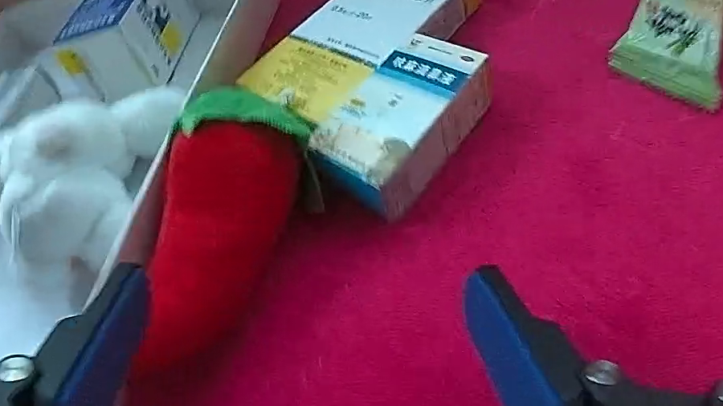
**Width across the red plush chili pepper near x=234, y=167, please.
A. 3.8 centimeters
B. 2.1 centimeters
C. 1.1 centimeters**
A

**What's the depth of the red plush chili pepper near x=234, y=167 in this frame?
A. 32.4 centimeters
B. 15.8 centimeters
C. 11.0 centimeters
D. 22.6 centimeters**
B

